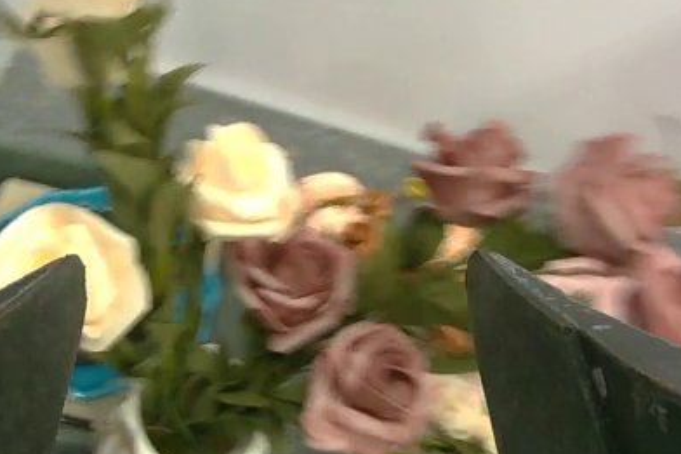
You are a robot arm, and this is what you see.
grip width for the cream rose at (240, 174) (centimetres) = 3.9
